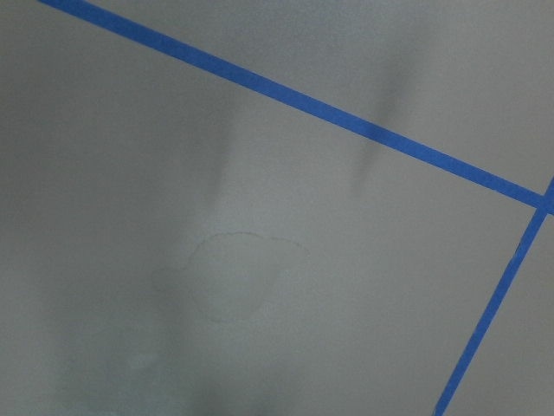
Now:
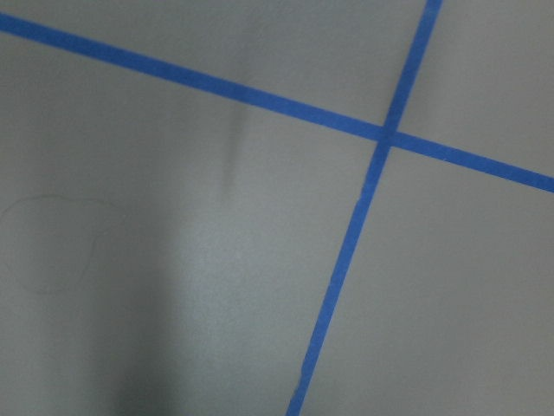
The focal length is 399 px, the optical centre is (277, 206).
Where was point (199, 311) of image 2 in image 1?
[358, 348]
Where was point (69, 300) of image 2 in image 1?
[244, 331]
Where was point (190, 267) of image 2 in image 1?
[358, 307]
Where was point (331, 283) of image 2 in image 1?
[476, 330]
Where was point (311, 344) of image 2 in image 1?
[448, 384]
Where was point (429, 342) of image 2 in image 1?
[548, 388]
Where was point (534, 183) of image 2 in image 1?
out of view
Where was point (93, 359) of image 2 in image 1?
[253, 387]
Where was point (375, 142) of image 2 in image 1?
[534, 208]
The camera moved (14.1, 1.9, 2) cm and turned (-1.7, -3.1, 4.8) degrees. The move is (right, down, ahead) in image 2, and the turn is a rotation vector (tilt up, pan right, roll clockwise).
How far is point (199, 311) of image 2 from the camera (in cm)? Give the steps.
Same point in image 1: (358, 348)
Lens distortion: small
Corrected for the turn = (358, 348) rotated by (1.7, 3.1, -4.8) degrees = (391, 328)
Parallax in x = 391 - 199 = 192 px
Pixels from centre = 391 - 277 = 114 px
Depth = (focal length * move right - pixels from centre * move ahead) / parallax = (399 * 14.1 - 114 * 2) / 192 = (5625.9 - 228) / 192 = 5397.9 / 192 = 28.1 cm
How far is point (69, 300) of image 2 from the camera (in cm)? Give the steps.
Same point in image 1: (244, 331)
Lens distortion: small
Corrected for the turn = (244, 331) rotated by (1.7, 3.1, -4.8) degrees = (276, 319)
Parallax in x = 276 - 69 = 207 px
Pixels from centre = 276 - 277 = -1 px
Depth = (focal length * move right - pixels from centre * move ahead) / parallax = (399 * 14.1 - (-1) * 2) / 207 = (5625.9 - (-2)) / 207 = 5627.9 / 207 = 27.2 cm
